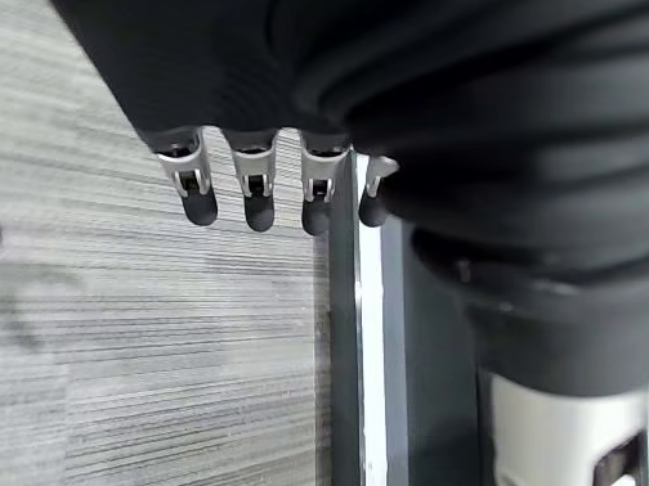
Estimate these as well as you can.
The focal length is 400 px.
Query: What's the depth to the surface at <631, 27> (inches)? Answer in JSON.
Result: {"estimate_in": 1.5}
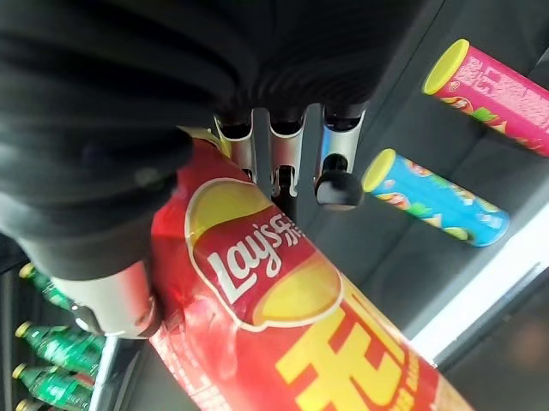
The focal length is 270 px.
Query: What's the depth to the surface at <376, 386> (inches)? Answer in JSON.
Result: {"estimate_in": 2.8}
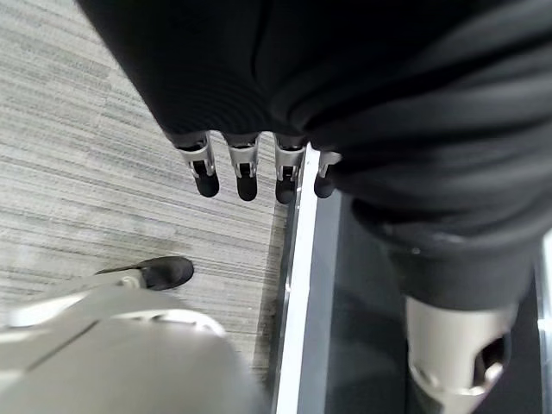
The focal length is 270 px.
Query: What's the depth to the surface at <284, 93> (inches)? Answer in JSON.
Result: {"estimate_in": 2.5}
